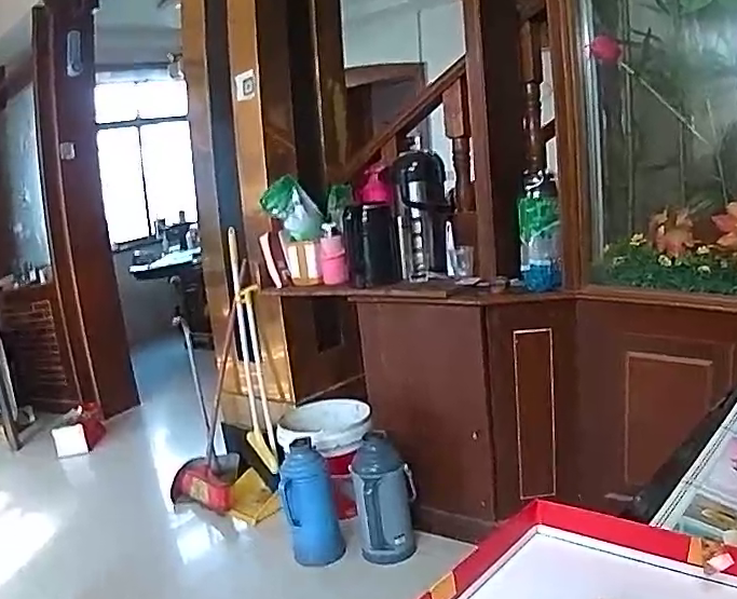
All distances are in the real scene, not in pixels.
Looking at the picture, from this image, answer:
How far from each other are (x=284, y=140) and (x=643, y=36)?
3.858ft

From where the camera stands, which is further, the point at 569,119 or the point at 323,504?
the point at 323,504

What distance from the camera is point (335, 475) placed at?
1.885 meters

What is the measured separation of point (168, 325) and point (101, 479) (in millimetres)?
2213

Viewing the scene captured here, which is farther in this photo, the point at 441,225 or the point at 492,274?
the point at 441,225

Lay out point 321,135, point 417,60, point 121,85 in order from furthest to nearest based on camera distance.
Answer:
point 417,60 > point 121,85 > point 321,135

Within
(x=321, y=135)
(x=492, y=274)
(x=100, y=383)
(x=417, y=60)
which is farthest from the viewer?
(x=417, y=60)

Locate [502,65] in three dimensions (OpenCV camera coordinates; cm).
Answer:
(33.9, -66.2, 174.0)

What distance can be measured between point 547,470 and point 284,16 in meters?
1.703

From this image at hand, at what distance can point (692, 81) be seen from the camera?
1.423 meters

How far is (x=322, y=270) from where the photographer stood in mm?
1976

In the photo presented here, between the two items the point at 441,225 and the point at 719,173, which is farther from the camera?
the point at 441,225

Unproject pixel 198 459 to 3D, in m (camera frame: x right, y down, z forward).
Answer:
(-0.653, 0.572, 2.402)

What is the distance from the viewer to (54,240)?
343.7 cm

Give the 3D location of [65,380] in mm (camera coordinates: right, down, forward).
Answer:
(-1799, 378, 3629)

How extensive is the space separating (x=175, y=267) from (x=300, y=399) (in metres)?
2.246

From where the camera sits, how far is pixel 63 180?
3309 mm

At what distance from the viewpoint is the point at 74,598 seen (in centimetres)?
175.9

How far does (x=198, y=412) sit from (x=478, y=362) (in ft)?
6.975

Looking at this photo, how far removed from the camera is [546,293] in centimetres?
163.7

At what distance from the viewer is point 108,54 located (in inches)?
182.04

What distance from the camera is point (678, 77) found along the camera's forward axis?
1.445m

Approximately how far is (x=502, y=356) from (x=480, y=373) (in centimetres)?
7.1
